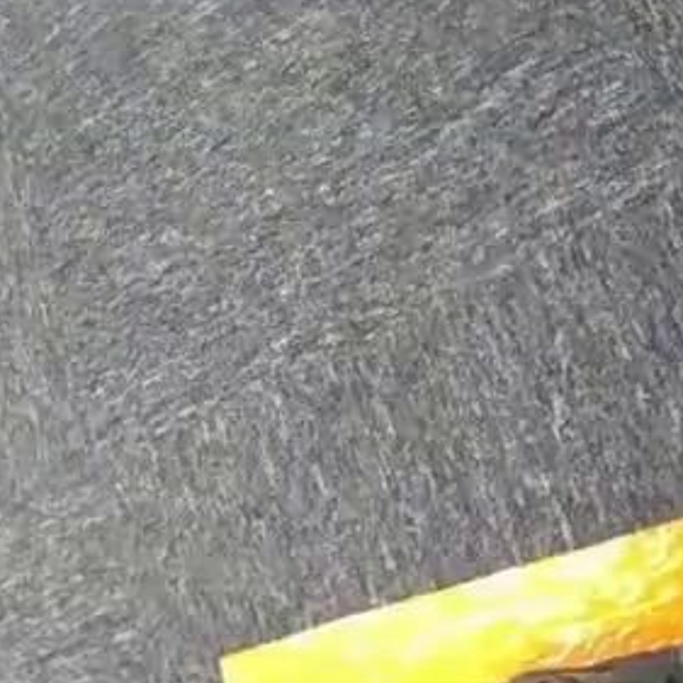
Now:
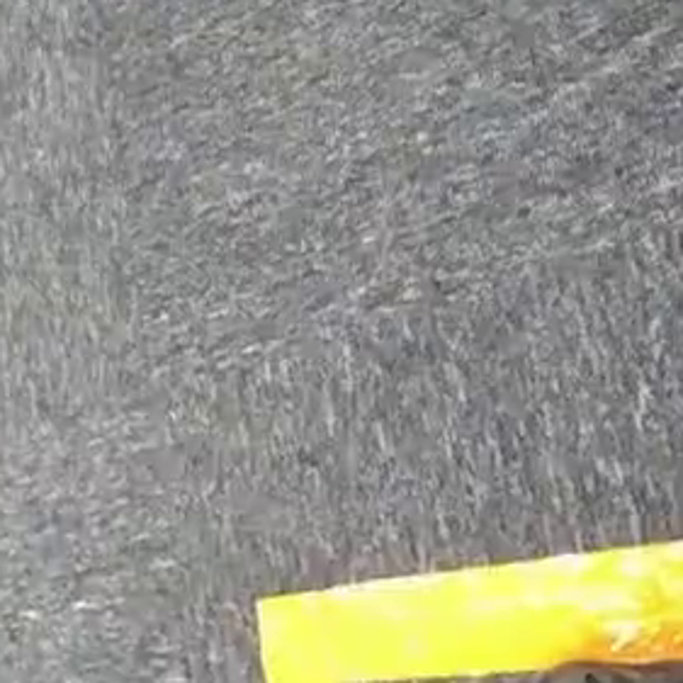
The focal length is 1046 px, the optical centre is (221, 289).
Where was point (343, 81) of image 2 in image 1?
[245, 143]
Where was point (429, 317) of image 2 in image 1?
[350, 358]
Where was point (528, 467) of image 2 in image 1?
[461, 491]
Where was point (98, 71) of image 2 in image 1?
[12, 161]
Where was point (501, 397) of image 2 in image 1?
[428, 426]
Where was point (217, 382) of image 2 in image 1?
[158, 448]
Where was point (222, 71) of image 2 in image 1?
[131, 147]
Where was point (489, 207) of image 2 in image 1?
[394, 246]
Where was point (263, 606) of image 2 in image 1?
[227, 664]
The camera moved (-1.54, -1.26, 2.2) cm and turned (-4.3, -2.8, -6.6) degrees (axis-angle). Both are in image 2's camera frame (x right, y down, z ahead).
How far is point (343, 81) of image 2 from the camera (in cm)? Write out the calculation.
Same point in image 1: (245, 143)
Lens distortion: small
With the camera's turn undone = (245, 143) rotated by (4.3, 2.8, 6.6) degrees = (318, 68)
Disparity in x = 318 - 343 = -25 px
Pixels from centre = 318 - 221 = 97 px
Depth = (focal length · move right - pixels from centre · move ahead) / disparity = (1046 · (-1.54) - 97 · 2.2) / (-25) = (-1610.84 - 213.4) / (-25) = -1824.24 / (-25) = 73.0 cm
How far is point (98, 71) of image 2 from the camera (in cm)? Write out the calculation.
Same point in image 1: (12, 161)
Lens distortion: small
With the camera's turn undone = (12, 161) rotated by (4.3, 2.8, 6.6) degrees = (83, 61)
Disparity in x = 83 - 98 = -15 px
Pixels from centre = 83 - 221 = -138 px
Depth = (focal length · move right - pixels from centre · move ahead) / disparity = (1046 · (-1.54) - (-138) · 2.2) / (-15) = (-1610.84 - (-303.6)) / (-15) = -1307.24 / (-15) = 87.1 cm
